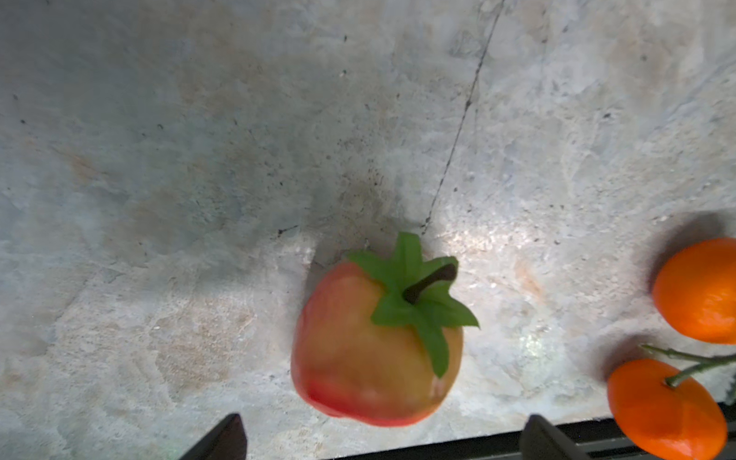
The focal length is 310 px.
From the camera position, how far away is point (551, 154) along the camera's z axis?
0.387ft

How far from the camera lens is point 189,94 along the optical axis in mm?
107

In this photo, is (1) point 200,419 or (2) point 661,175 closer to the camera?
(2) point 661,175

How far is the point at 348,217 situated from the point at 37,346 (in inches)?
5.68

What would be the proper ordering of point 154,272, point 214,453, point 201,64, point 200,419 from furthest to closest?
point 200,419, point 154,272, point 201,64, point 214,453

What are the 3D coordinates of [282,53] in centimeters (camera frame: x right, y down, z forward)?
(-2.7, -5.2, 10.4)

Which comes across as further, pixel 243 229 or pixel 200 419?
pixel 200 419

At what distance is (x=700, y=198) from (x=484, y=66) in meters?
0.111

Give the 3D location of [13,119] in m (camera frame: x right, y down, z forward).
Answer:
(-0.113, -0.033, 0.108)

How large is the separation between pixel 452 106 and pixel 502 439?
17.9cm

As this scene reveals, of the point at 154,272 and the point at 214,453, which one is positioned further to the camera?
the point at 154,272

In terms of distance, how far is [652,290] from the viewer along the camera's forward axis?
13.6 cm

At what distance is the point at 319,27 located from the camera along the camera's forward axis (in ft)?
0.335

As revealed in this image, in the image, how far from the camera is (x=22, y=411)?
0.150 m

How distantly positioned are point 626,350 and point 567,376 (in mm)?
33

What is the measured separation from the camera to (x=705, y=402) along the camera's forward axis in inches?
5.05

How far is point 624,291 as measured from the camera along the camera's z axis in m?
0.141

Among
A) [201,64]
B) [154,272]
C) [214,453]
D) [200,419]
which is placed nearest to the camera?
[214,453]

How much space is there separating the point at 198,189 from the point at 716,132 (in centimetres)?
19.9

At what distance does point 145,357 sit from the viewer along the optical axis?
0.142 metres

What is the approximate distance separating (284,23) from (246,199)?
5.6 cm

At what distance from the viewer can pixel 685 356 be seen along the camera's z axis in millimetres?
126

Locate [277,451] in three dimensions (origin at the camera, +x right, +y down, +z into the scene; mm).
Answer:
(-50, 115, 168)
